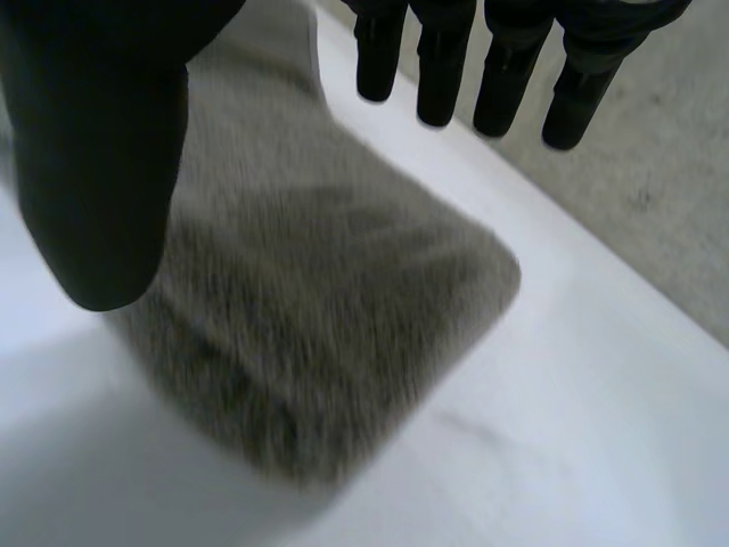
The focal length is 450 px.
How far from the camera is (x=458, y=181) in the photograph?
0.443 meters

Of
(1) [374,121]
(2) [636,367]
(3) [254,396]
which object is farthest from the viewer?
(1) [374,121]

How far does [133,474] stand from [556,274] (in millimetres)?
364

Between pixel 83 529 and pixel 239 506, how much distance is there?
0.123 ft

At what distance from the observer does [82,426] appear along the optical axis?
0.407ft

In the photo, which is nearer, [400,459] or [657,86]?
[400,459]

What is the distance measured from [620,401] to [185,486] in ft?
0.875

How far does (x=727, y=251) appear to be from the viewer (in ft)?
1.737

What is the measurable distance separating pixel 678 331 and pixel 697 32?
341 millimetres

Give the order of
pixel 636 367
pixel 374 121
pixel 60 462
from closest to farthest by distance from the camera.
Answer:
pixel 60 462
pixel 636 367
pixel 374 121

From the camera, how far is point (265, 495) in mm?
130

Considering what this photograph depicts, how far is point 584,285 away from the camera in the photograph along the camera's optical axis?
41.9 centimetres

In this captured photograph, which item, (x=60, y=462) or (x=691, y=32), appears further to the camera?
(x=691, y=32)

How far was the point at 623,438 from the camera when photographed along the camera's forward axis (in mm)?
251

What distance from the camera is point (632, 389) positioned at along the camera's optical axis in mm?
306

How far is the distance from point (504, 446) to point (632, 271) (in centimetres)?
49.0

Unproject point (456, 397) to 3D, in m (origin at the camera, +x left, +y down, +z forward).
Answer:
(-0.043, 0.058, 0.203)

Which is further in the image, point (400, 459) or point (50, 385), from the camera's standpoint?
point (400, 459)

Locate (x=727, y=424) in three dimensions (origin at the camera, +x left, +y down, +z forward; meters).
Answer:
(-0.290, 0.122, 0.352)

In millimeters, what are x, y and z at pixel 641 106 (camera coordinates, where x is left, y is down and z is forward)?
(-349, -203, 551)

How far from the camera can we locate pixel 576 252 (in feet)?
1.620

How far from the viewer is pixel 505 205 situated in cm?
47.0

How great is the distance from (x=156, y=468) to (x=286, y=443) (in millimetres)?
39
